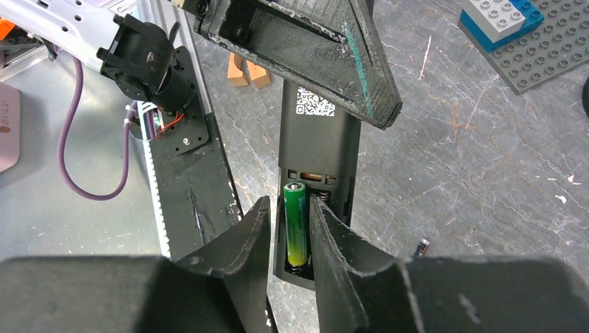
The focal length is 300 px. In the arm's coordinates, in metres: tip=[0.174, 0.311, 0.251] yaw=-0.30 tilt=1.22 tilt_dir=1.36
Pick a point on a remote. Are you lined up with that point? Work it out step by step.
Remote: pixel (319, 139)
Going straight down, the gripper lands at: (290, 201)
Gap right in the image ≈ 0.019 m
Gap up in the image ≈ 0.025 m
Image right, in the arm's axes = (cos(yaw), sin(yaw)) = (cos(-0.30), sin(-0.30)) = (0.955, -0.296)
Image up, in the arm's axes = (-sin(yaw), cos(yaw)) = (0.296, 0.955)
Move = gap right × image right + gap up × image up = 0.019 × (0.955, -0.296) + 0.025 × (0.296, 0.955) = (0.026, 0.018) m
New position = tip + move = (0.174, 0.311) + (0.026, 0.018) = (0.200, 0.329) m
Distance to move = √(0.026² + 0.018²) = 0.032 m
Lined up (within 0.02 m)? 0.032 ≥ 0.02, so no
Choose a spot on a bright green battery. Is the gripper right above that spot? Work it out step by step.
Bright green battery: pixel (295, 222)
Going straight down, the gripper lands at: (290, 201)
Gap right in the image ≈ 0.003 m
Gap up in the image ≈ -0.011 m
Image right, in the arm's axes = (cos(yaw), sin(yaw)) = (cos(-0.30), sin(-0.30)) = (0.955, -0.296)
Image up, in the arm's axes = (-sin(yaw), cos(yaw)) = (0.296, 0.955)
Move = gap right × image right + gap up × image up = 0.003 × (0.955, -0.296) + (-0.011) × (0.296, 0.955) = (0.000, -0.011) m
New position = tip + move = (0.174, 0.311) + (0.000, -0.011) = (0.174, 0.300) m
Distance to move = √(0.000² + (-0.011)²) = 0.011 m
Lined up (within 0.02 m)? 0.011 < 0.02, so yes
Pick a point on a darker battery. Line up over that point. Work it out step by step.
Darker battery: pixel (421, 248)
Going straight down, the gripper lands at: (290, 201)
Gap right in the image ≈ 0.091 m
Gap up in the image ≈ -0.011 m
Image right, in the arm's axes = (cos(yaw), sin(yaw)) = (cos(-0.30), sin(-0.30)) = (0.955, -0.296)
Image up, in the arm's axes = (-sin(yaw), cos(yaw)) = (0.296, 0.955)
Move = gap right × image right + gap up × image up = 0.091 × (0.955, -0.296) + (-0.011) × (0.296, 0.955) = (0.084, -0.037) m
New position = tip + move = (0.174, 0.311) + (0.084, -0.037) = (0.258, 0.274) m
Distance to move = √(0.084² + (-0.037)²) = 0.092 m
Already lined up (within 0.02 m)? 0.092 ≥ 0.02, so no
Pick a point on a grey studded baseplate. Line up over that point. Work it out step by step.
Grey studded baseplate: pixel (549, 48)
Going straight down, the gripper lands at: (290, 201)
Gap right in the image ≈ 0.267 m
Gap up in the image ≈ 0.219 m
Image right, in the arm's axes = (cos(yaw), sin(yaw)) = (cos(-0.30), sin(-0.30)) = (0.955, -0.296)
Image up, in the arm's axes = (-sin(yaw), cos(yaw)) = (0.296, 0.955)
Move = gap right × image right + gap up × image up = 0.267 × (0.955, -0.296) + 0.219 × (0.296, 0.955) = (0.320, 0.130) m
New position = tip + move = (0.174, 0.311) + (0.320, 0.130) = (0.494, 0.441) m
Distance to move = √(0.320² + 0.130²) = 0.345 m
Already lined up (within 0.02 m)? 0.345 ≥ 0.02, so no
